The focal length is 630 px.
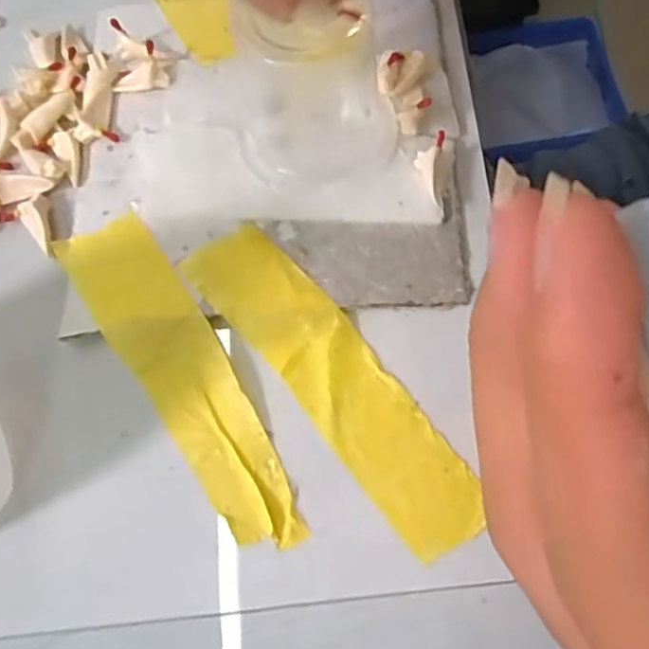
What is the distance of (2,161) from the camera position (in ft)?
0.537

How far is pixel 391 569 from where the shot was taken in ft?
0.403

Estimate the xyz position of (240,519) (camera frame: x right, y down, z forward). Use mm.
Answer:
(-17, 40, 129)

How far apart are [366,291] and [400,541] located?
0.054 meters

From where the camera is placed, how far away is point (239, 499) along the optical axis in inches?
5.13

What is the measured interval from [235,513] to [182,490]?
0.040 ft

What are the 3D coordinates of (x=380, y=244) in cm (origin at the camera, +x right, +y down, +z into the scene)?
(1.3, -1.8, 14.5)

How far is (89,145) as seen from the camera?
162 mm

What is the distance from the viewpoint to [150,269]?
0.147 m

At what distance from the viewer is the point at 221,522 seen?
0.129 meters

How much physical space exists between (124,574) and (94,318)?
5.5 cm

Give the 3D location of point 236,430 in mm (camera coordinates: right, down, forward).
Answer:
(-18, 23, 135)

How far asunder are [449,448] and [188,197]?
8.3 cm

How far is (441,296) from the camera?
0.141m

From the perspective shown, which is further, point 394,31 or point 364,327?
point 394,31

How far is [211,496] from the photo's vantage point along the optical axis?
13.1 cm

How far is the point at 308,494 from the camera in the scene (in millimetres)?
129

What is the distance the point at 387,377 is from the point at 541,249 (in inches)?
2.64

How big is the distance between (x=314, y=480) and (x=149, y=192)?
0.255ft

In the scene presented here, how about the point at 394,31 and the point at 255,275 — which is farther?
the point at 394,31

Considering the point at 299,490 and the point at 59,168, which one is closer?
the point at 299,490
